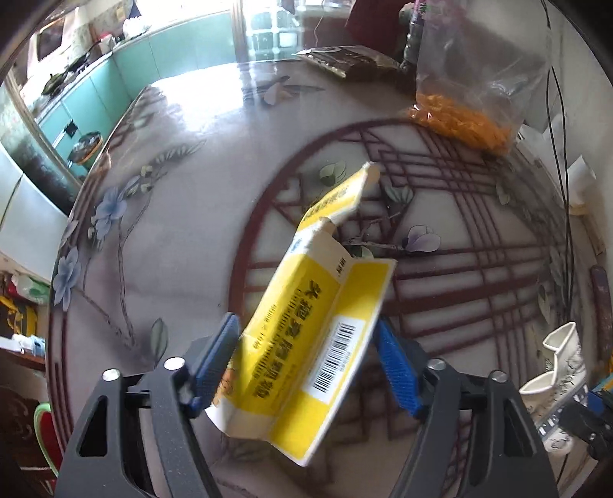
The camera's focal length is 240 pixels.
Q1. Estimate the depth separation of the dark packet at (345, 61) relative to the torn-open yellow cardboard box at (306, 329). Measure in millimeters.
A1. 138

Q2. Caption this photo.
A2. A gripper reaches around a yellow and white carton on a table with a floral pattern.

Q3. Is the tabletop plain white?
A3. No, it is greyish-brown with flowers and dark lines.

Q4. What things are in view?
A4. Yellow carton, gripper, patterned table, clear plastic bag, dark packet, cables

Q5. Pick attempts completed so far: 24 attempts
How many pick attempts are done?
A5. 24 attempts

Q6. Would you say the surface at (262, 367) sits under 55 millimeters away from the camera?
A6. No

Q7. how far away is the torn-open yellow cardboard box at (306, 329) from the surface at (166, 223)
Measure in millimeters.
A7. 145

